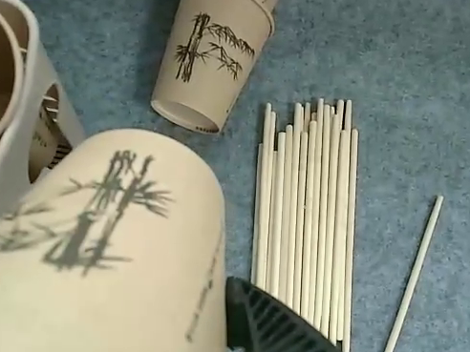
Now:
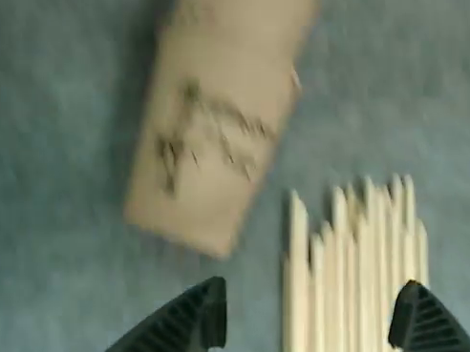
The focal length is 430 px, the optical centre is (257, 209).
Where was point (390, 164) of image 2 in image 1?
[335, 90]
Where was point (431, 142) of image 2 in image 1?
[365, 77]
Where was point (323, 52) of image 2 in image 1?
[293, 13]
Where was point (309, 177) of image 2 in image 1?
[279, 94]
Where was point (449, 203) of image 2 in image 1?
[375, 118]
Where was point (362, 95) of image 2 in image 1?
[319, 43]
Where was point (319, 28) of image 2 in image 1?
out of view
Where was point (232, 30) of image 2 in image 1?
out of view
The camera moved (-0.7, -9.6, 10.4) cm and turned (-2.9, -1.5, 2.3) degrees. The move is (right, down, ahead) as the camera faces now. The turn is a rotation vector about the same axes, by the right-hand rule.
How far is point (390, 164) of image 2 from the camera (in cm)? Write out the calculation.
Same point in image 1: (335, 90)
Lens distortion: small
Without the rotation = (335, 90) rotated by (2.9, 1.5, -2.3) degrees = (343, 62)
Shift in y = 62 - 164 = -102 px
Pixels from centre = 62 - 209 = -147 px
Depth = (focal length * move down - pixels from centre * move ahead) / shift = (430 * (-9.6) - (-147) * 10.4) / (-102) = (-4128 - (-1528.8)) / (-102) = -2599.2 / (-102) = 25.5 cm
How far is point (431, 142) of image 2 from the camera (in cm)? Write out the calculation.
Same point in image 1: (365, 77)
Lens distortion: small
Without the rotation = (365, 77) rotated by (2.9, 1.5, -2.3) degrees = (373, 47)
Shift in y = 47 - 142 = -95 px
Pixels from centre = 47 - 209 = -162 px
Depth = (focal length * move down - pixels from centre * move ahead) / shift = (430 * (-9.6) - (-162) * 10.4) / (-95) = (-4128 - (-1684.8)) / (-95) = -2443.2 / (-95) = 25.7 cm
